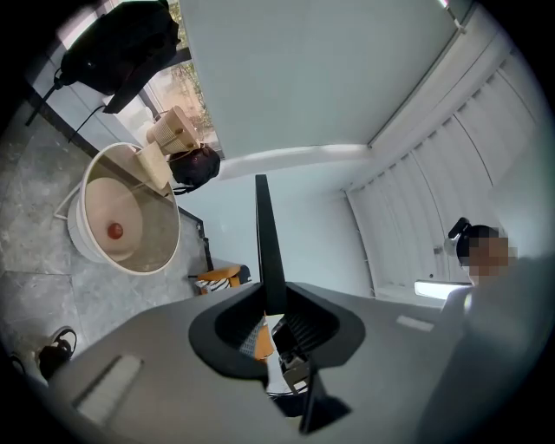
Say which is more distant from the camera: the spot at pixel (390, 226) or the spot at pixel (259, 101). the spot at pixel (390, 226)
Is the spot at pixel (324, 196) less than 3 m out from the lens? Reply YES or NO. YES
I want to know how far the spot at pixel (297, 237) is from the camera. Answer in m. 2.0 m, roughly.
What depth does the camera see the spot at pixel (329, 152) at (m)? Roughly 1.3 m from the viewpoint.
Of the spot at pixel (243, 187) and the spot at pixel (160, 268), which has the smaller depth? The spot at pixel (160, 268).
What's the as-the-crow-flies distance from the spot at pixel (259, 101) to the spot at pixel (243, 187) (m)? ~0.8 m
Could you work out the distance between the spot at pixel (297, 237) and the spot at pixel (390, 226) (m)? 1.5 m or so.
